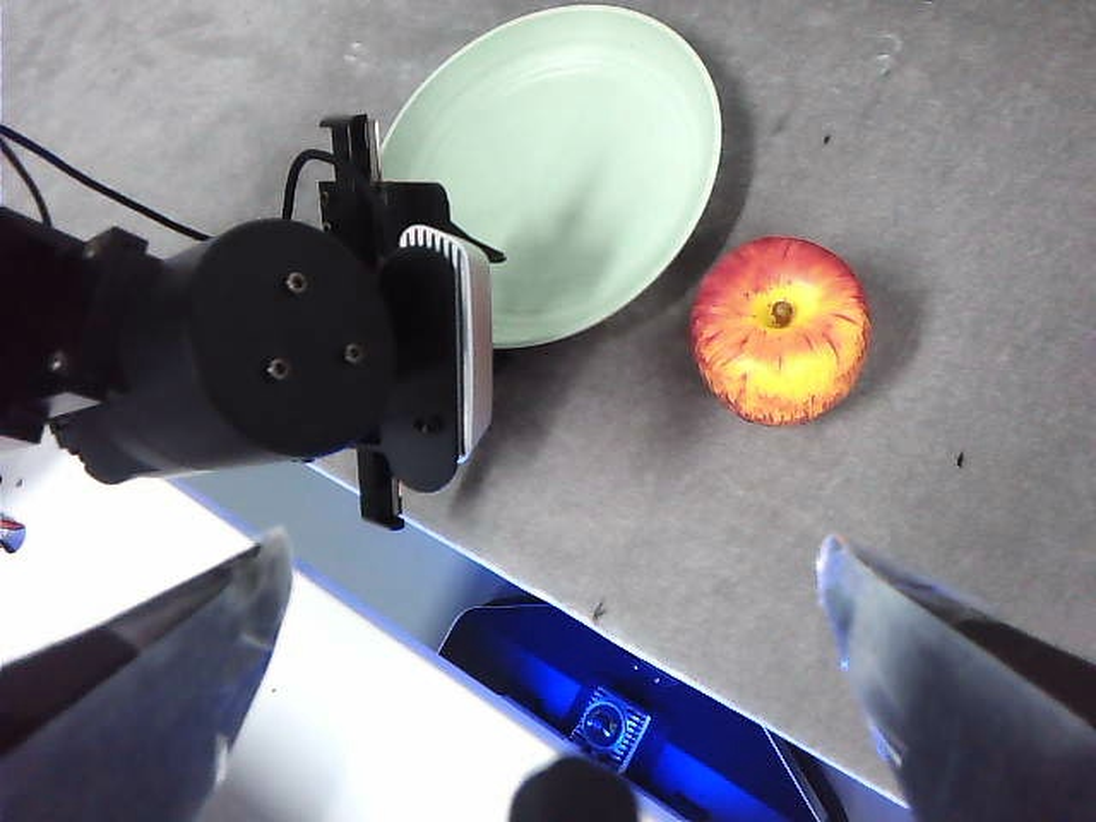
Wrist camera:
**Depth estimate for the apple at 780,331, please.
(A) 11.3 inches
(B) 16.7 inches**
A

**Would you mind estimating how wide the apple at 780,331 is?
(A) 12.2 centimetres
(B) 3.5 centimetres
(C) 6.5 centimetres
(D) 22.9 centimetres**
C

